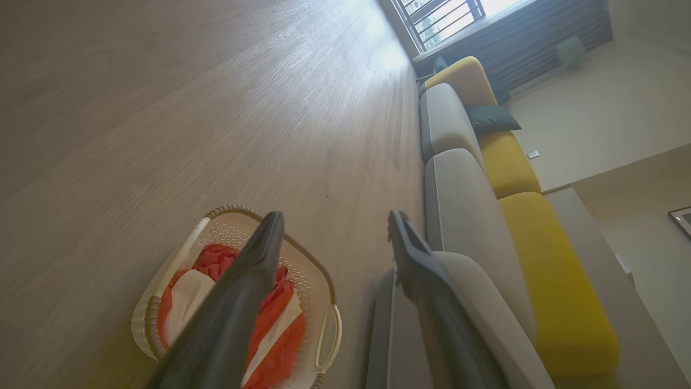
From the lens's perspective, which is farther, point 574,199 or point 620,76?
point 620,76

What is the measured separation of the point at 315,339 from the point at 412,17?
3.93m

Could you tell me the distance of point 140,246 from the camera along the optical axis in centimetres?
42.7

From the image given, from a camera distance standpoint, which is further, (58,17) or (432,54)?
(432,54)

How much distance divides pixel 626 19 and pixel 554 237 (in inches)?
119.28

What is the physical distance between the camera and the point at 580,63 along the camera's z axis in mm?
2995

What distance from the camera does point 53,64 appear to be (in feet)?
1.37

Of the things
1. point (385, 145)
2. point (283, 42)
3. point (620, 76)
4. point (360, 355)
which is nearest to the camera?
point (360, 355)

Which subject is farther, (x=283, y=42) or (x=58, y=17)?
(x=283, y=42)

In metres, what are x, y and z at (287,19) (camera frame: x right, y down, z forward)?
(-0.241, -0.727, 1.135)

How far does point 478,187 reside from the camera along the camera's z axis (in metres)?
1.46

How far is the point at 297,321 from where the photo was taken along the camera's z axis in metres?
0.49

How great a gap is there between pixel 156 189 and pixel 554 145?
3031 millimetres

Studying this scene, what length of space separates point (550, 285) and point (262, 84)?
1728 mm

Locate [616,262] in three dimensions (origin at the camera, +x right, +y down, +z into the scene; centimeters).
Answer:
(174.5, 48.4, 159.9)

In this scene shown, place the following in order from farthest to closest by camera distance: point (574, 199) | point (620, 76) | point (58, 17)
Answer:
point (620, 76) > point (574, 199) > point (58, 17)

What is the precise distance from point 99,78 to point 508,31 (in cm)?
392.5

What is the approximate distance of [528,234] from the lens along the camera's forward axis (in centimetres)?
164.5

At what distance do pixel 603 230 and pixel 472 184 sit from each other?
1.41 metres

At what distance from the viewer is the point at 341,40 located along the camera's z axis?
157.0 cm

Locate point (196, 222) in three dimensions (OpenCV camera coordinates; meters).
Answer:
(-0.288, 0.072, 0.515)

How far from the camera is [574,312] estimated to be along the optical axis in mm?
1273

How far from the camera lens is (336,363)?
652 mm
